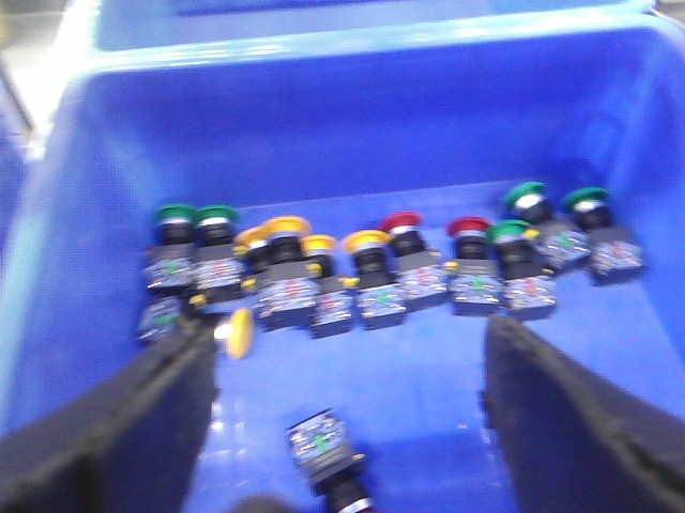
Query: What's the depth of point [343, 295] in this frame? Answer in a sentence.
Result: The distance between the camera and point [343, 295] comes out to 40.4 centimeters.
Query: Give me the range from the camera to point [560, 345]. Answer in a sentence.
Result: Point [560, 345] appears at a camera distance of 40.5 centimeters.
Query: Can you tell how far point [621, 368] is from the camera? Answer in a sentence.
Result: Relative to the camera, point [621, 368] sits at a depth of 39.3 centimeters.
Query: From the camera, how far is point [659, 325]? Answer in a sentence.
Result: Along the camera's viewing axis, point [659, 325] is 41.0 centimeters out.
Query: If I'm looking through this camera, how far away is point [369, 488]? Answer in a sentence.
Result: The depth of point [369, 488] is 35.3 centimeters.
Query: Find the depth of point [469, 407]. Answer in a sentence.
Result: The range from the camera to point [469, 407] is 38.3 centimeters.
